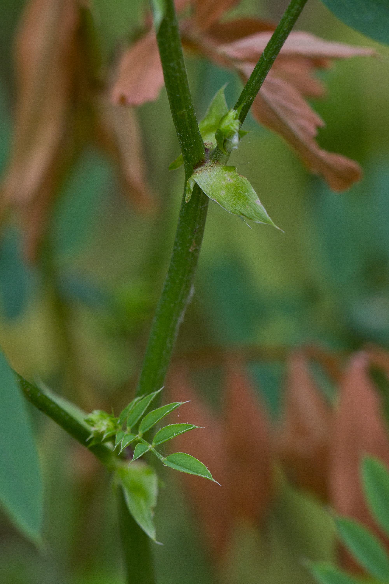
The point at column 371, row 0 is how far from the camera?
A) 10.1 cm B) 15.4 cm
B)
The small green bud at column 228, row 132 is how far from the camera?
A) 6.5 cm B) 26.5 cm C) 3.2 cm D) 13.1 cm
D)
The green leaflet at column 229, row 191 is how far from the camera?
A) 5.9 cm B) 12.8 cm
B)
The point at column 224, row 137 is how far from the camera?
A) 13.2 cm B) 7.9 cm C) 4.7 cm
A)
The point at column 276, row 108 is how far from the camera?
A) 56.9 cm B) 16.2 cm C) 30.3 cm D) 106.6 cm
B)
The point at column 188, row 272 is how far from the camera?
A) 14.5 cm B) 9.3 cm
A)
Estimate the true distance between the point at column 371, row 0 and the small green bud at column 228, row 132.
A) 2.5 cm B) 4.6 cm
B)
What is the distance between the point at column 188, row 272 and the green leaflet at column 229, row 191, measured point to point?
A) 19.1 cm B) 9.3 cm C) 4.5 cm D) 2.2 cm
D)
